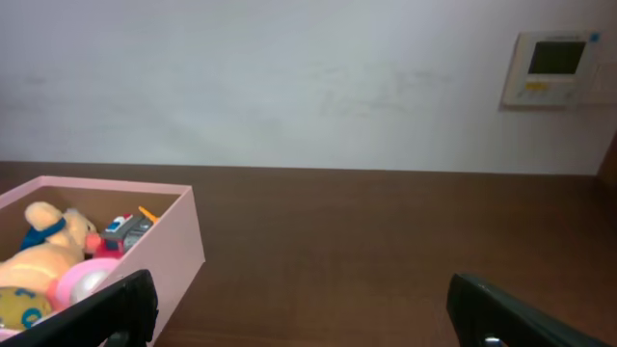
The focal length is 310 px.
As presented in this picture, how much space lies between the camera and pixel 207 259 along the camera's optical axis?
386 millimetres

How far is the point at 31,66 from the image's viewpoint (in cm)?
57.7

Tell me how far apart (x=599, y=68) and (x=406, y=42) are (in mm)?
325

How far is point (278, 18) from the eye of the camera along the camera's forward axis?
526 mm

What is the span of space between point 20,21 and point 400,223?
2.400 feet

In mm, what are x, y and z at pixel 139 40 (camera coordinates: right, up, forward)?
(-295, 233, 551)

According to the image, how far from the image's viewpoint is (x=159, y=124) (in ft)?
2.015

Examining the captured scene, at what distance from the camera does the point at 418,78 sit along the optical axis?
55.4 cm

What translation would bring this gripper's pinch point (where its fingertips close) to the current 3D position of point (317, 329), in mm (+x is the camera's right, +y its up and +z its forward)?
(12, -116, 204)

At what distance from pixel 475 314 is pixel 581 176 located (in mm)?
729

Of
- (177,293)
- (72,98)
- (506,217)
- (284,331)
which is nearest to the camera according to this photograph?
(284,331)

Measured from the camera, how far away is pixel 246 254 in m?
0.396

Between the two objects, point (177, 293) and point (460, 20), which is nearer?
point (177, 293)

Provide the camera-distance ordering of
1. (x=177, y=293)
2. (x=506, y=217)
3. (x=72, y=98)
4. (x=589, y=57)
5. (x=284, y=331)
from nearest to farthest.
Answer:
(x=284, y=331) < (x=177, y=293) < (x=506, y=217) < (x=589, y=57) < (x=72, y=98)

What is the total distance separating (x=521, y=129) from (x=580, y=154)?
13.4cm

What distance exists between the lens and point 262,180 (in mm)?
586

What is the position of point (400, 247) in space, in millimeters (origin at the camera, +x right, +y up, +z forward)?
(125, -99, 411)

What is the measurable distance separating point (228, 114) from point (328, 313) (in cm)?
41.9

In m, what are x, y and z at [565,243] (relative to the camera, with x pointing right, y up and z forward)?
(0.353, -0.097, 0.421)

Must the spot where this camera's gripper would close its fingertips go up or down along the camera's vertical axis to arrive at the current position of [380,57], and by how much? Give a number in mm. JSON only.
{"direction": "up", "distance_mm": 235}

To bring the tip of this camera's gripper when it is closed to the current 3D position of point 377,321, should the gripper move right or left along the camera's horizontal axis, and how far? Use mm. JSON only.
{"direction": "right", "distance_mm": 71}

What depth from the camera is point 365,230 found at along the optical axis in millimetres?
444

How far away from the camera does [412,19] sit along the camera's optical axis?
51.5 centimetres

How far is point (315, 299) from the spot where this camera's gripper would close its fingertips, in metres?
0.258

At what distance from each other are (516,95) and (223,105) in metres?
0.530

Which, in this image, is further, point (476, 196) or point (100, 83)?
point (100, 83)
